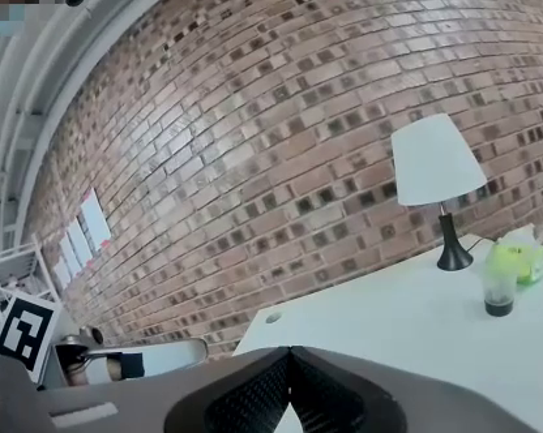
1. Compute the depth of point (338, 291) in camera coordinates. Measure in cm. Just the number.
55.5
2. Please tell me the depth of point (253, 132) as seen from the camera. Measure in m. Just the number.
0.648
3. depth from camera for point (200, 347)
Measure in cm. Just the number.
14.5
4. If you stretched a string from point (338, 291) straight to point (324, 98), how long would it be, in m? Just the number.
0.610
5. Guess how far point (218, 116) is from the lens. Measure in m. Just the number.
0.677
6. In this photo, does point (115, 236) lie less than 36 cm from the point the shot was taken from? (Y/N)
N
